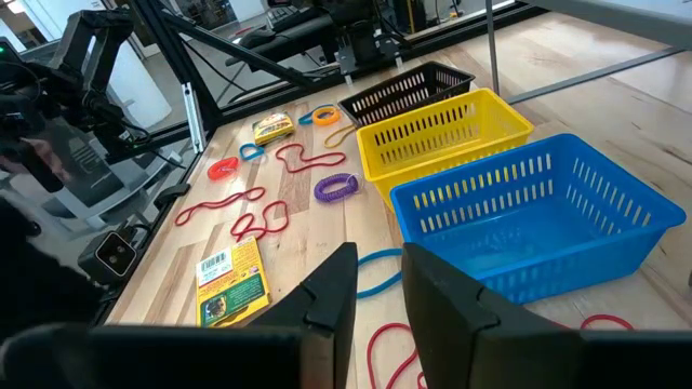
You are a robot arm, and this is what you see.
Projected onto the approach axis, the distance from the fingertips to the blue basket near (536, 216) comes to 6.9 in.
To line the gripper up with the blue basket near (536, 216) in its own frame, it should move 5.9 in right and 2.5 in down.
